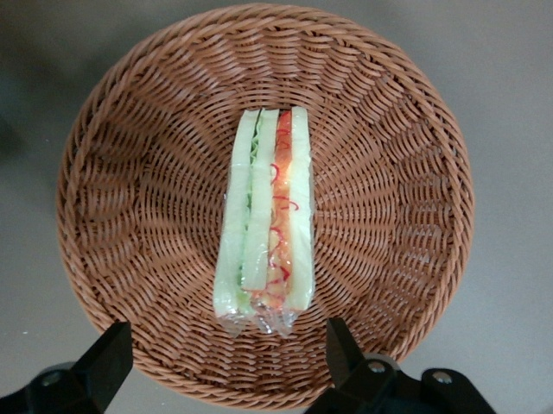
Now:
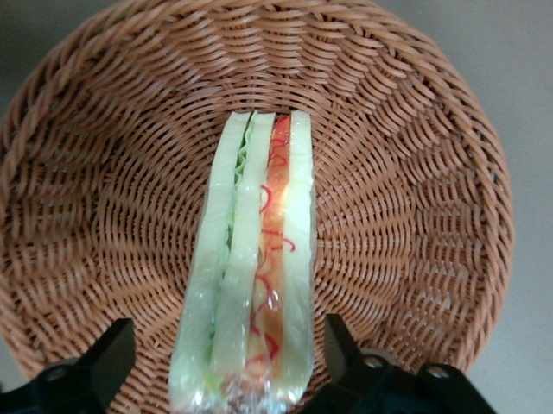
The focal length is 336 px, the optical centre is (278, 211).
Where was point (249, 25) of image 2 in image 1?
[256, 42]
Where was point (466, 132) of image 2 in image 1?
[430, 117]
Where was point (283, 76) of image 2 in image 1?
[284, 79]
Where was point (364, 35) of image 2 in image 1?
[345, 45]
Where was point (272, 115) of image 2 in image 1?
[277, 111]
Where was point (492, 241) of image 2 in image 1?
[457, 203]
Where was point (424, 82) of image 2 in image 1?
[395, 79]
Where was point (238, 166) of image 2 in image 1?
[252, 150]
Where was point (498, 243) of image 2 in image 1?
[461, 204]
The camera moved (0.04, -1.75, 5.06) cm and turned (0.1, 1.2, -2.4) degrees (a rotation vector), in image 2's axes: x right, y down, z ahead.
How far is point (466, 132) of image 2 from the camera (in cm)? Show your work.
Match in image 1: (430, 117)
Lens distortion: small
Without the rotation = (430, 117) rotated by (-0.1, -1.2, 2.4) degrees = (425, 125)
Shift in x = 425 − 466 = -41 px
Pixels from centre = 425 − 278 = 147 px
Depth = (focal length × move right − pixels from centre × move ahead) ÷ shift = (336 × 0.04 − 147 × 5.06) ÷ (-41) = (13.44 − 743.82) ÷ (-41) = -730.38 ÷ (-41) = 17.8 cm
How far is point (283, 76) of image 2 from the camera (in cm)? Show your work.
Match in image 1: (284, 79)
Lens distortion: small
Without the rotation = (284, 79) rotated by (-0.1, -1.2, 2.4) degrees = (282, 80)
Shift in y = 80 − 76 = 4 px, too small to triangulate
Depth by eye ≈ 20.8 cm
